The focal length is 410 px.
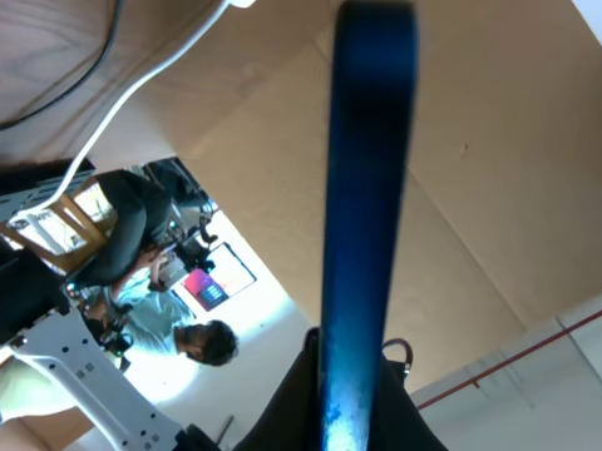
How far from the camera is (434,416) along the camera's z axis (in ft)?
11.063

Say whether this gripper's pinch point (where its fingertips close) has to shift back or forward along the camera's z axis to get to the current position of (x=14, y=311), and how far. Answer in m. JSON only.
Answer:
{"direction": "forward", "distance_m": 0.352}

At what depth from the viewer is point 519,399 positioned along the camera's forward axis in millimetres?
3142

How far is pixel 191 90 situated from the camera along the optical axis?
661mm

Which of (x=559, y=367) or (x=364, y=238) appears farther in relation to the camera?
(x=559, y=367)

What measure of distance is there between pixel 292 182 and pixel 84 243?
1.370 metres

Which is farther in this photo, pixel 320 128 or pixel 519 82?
pixel 320 128

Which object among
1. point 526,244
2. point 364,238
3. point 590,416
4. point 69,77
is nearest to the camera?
point 364,238

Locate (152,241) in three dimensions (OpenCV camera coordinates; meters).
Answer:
(-0.719, 0.076, 2.076)

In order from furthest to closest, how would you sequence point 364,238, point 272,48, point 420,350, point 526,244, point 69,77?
point 420,350
point 526,244
point 272,48
point 69,77
point 364,238

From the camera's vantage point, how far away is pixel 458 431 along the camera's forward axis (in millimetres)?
3339

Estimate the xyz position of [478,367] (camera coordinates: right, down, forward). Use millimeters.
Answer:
(1460, 1171, 3205)

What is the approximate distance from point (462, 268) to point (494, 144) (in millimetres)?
269

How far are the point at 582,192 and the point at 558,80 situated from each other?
0.739 feet

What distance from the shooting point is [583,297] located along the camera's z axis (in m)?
0.797

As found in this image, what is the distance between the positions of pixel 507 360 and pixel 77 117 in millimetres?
3488

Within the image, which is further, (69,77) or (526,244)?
(526,244)

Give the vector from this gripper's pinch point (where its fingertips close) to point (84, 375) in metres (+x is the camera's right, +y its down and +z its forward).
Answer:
(-0.234, 0.123, 0.354)

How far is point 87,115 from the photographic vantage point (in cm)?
51.4

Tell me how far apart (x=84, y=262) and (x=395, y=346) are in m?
1.533

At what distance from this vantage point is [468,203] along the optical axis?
821 millimetres

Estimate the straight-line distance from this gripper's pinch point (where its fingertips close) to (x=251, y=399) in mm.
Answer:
4494

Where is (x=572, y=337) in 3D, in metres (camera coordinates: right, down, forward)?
(2.203, 0.912, 3.076)

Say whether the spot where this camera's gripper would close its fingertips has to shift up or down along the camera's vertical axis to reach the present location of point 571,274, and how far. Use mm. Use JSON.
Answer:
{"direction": "down", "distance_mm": 70}

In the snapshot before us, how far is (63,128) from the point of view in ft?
1.653

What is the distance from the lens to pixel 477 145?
793 millimetres

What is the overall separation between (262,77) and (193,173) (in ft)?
0.955
